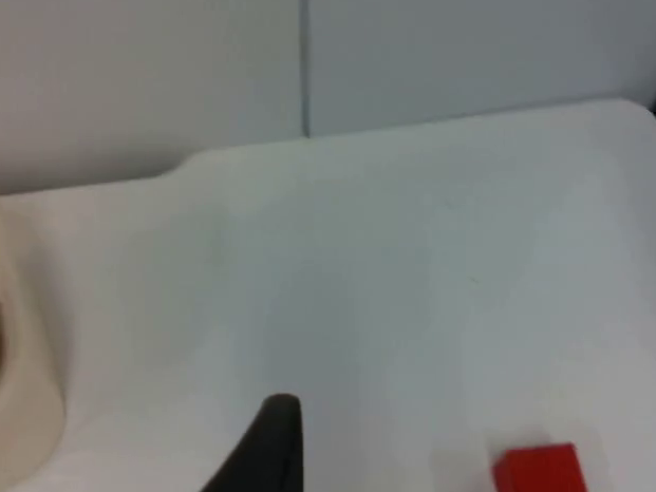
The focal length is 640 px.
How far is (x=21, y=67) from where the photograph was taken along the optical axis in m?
0.56

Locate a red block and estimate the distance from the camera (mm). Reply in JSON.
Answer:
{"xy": [537, 474], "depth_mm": 448}

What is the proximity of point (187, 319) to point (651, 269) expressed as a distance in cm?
42.5

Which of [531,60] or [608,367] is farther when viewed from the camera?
[531,60]

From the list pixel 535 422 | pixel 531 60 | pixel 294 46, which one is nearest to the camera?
pixel 535 422

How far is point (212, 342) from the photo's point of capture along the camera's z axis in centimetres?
56.2

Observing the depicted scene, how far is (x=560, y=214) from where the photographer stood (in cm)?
63.3

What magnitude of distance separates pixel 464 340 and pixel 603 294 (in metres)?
0.14

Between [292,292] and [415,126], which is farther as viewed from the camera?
[415,126]

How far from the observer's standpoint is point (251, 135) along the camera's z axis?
2.220 feet

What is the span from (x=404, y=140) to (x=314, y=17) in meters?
0.18

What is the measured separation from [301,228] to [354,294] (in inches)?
3.53

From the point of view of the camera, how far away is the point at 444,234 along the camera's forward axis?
622 mm

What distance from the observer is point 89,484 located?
19.57 inches

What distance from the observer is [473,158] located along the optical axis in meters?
0.68

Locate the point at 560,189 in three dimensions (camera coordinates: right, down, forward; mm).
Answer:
(233, -56, 650)

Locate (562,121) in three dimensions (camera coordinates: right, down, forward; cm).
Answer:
(25.2, -13.3, 70.2)

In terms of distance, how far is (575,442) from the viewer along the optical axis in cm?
50.8
